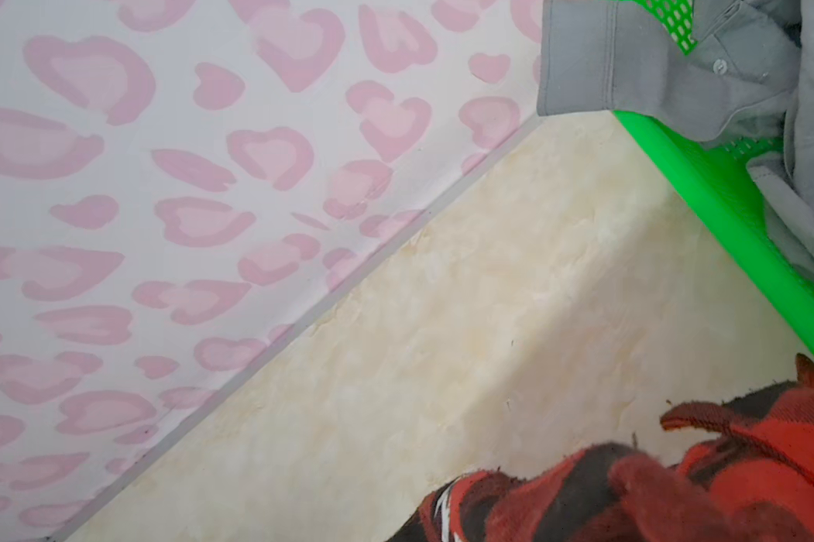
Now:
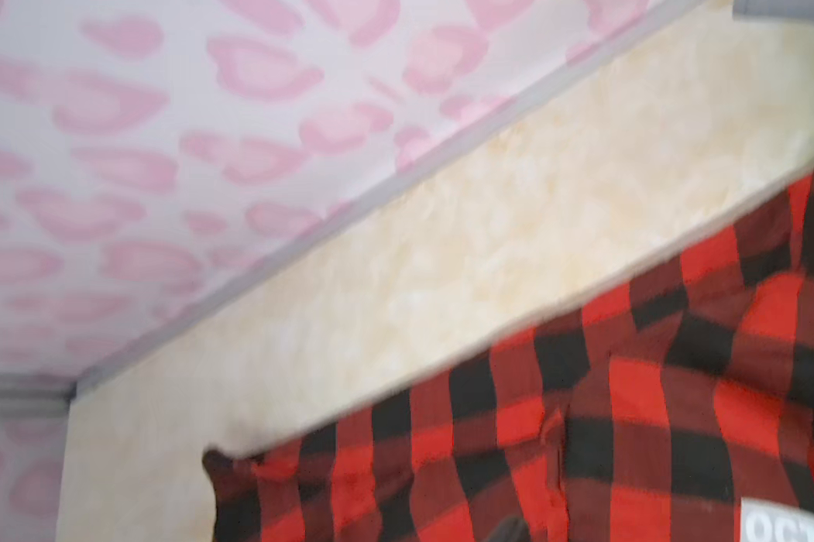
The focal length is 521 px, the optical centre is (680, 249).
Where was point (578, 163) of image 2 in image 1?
[474, 250]
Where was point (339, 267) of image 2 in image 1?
[281, 382]
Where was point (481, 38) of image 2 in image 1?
[385, 167]
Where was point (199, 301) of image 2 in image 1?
[153, 447]
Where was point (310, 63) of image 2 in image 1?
[242, 209]
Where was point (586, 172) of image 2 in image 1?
[481, 255]
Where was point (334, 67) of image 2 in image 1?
[264, 209]
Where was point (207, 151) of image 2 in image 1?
[157, 298]
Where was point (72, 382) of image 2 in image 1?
out of view
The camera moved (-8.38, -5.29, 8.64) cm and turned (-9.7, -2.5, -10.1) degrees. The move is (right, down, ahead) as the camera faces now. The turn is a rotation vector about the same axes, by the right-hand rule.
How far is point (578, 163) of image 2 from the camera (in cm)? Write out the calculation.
Match in image 1: (474, 250)
Lens distortion: small
Without the rotation = (474, 250) rotated by (9.7, 2.5, 10.1) degrees = (507, 128)
Parallax in x = 507 - 578 = -71 px
Pixels from centre = 507 - 680 = -173 px
Depth = (focal length * move right - pixels from centre * move ahead) / parallax = (521 * (-8.38) - (-173) * 8.64) / (-71) = (-4365.98 - (-1494.72)) / (-71) = -2871.26 / (-71) = 40.4 cm
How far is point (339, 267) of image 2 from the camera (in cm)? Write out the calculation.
Match in image 1: (281, 382)
Lens distortion: small, but non-square pixels can throw off triangulation
Depth by eye ~ 47.1 cm
